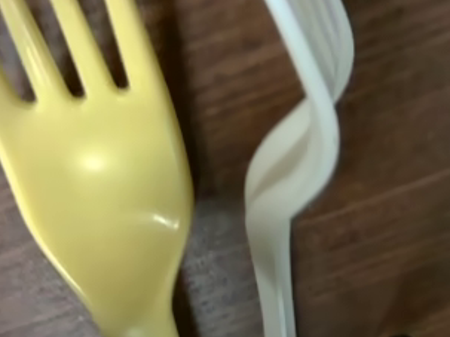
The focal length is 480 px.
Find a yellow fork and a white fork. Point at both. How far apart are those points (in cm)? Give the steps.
Yellow fork: pixel (91, 150), depth ≈ 6.7 cm
White fork: pixel (296, 155), depth ≈ 7.1 cm
Offset across the image ≈ 2.9 cm
Depth offset = 7.1 - 6.7 = 0.4 cm
Straight-line distance = √(offset across the image² + depth offset²) = √(2.9² + 0.4²) = 2.9 cm
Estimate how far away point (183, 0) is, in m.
0.065
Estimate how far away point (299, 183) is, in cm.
7.3
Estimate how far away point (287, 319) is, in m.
0.094
